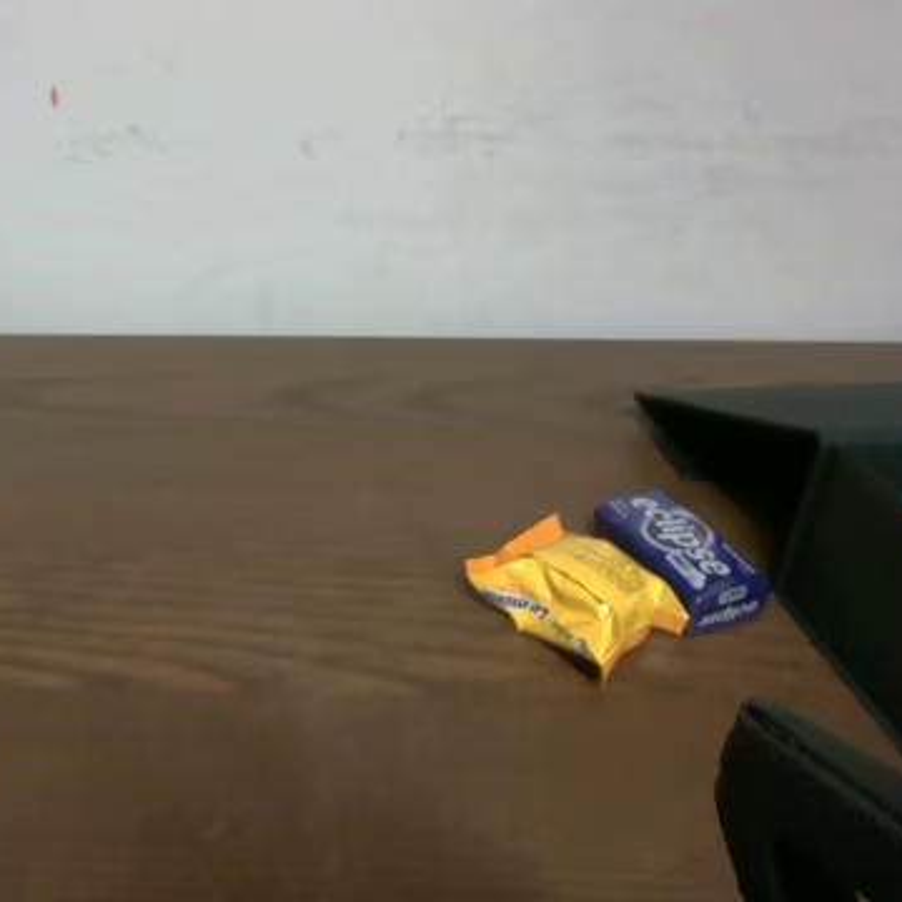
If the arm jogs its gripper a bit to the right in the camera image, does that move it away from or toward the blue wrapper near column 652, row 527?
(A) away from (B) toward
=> B
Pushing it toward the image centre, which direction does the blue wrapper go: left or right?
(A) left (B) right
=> A
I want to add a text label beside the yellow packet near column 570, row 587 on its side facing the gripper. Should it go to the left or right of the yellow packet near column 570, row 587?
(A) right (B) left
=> B
